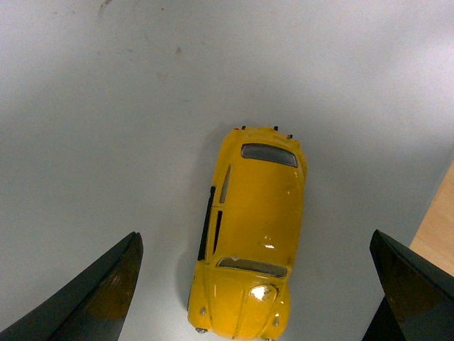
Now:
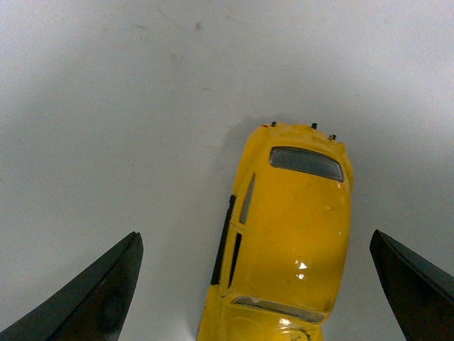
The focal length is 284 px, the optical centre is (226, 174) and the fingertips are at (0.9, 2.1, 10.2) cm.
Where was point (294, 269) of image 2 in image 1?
[263, 234]
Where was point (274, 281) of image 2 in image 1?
[248, 243]
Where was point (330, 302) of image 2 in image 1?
[292, 257]
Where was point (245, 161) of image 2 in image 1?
[222, 157]
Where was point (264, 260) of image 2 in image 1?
[240, 228]
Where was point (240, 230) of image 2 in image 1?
[220, 208]
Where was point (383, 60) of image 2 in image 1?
[326, 76]
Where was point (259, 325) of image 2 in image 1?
[239, 282]
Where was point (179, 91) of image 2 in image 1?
[165, 103]
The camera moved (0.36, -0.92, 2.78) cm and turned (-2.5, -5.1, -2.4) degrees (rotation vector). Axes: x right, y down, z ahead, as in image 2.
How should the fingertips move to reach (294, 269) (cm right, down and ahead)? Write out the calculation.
Same point in image 1: (263, 234)
Lens distortion: small
Without the rotation = (263, 234) rotated by (2.5, 5.1, 2.4) degrees = (286, 224)
Shift in y = 224 - 269 = -45 px
Pixels from centre = 224 - 174 = 50 px
Depth = (focal length · move down - pixels from centre · move ahead) / shift = (284 · (-0.92) - 50 · 2.78) / (-45) = (-261.28 - 139) / (-45) = -400.28 / (-45) = 8.9 cm
Right of the camera = (x - centre x) · depth / focal length = (294 - 226) · 8.9 / 284 = 2.1 cm
Down from the camera = (y - centre y) · depth / focal length = (269 - 174) · 8.9 / 284 = 3.0 cm
Offset = (right, down, depth) - fingertips = (2.1, 3.0, 8.9) - (0.9, 2.1, 10.2) = (1.2, 0.9, -1.3) cm
Is that point where the fingertips would close? yes
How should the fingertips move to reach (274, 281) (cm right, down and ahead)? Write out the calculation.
Same point in image 1: (248, 243)
Lens distortion: small
Without the rotation = (248, 243) rotated by (2.5, 5.1, 2.4) degrees = (271, 232)
Shift in y = 232 - 281 = -49 px
Pixels from centre = 232 - 174 = 58 px
Depth = (focal length · move down - pixels from centre · move ahead) / shift = (284 · (-0.92) - 58 · 2.78) / (-49) = (-261.28 - 161.24) / (-49) = -422.52 / (-49) = 8.6 cm
Right of the camera = (x - centre x) · depth / focal length = (274 - 226) · 8.6 / 284 = 1.5 cm
Down from the camera = (y - centre y) · depth / focal length = (281 - 174) · 8.6 / 284 = 3.2 cm
Offset = (right, down, depth) - fingertips = (1.5, 3.2, 8.6) - (0.9, 2.1, 10.2) = (0.6, 1.1, -1.6) cm
Is that point where the fingertips would close? yes
